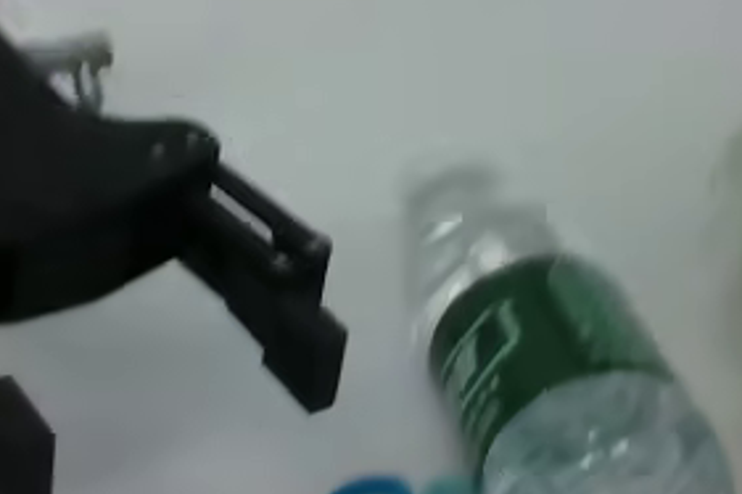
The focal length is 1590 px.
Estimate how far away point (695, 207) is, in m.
0.551
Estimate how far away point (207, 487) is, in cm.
46.0
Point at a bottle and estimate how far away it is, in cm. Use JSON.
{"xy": [598, 458], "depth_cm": 37.2}
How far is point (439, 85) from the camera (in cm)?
65.4
